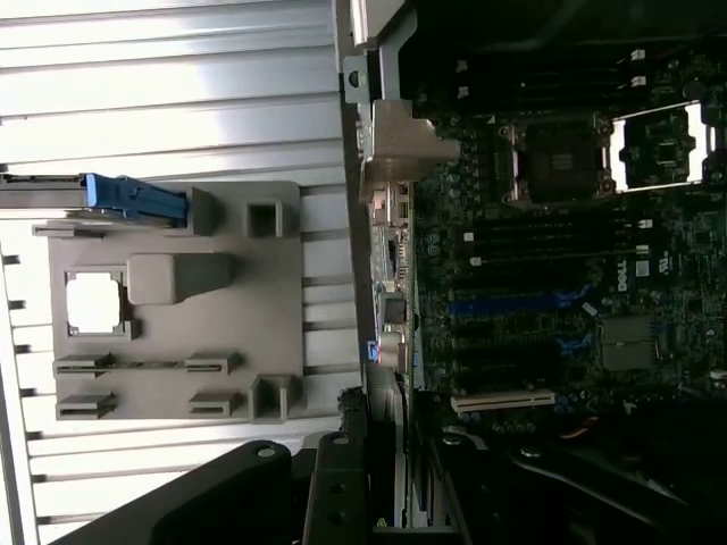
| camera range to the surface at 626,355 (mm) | 380 |
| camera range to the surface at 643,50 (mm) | 355 |
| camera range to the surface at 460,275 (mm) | 377 |
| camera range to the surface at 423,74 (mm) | 365 |
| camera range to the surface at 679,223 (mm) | 380 |
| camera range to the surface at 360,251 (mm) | 377 |
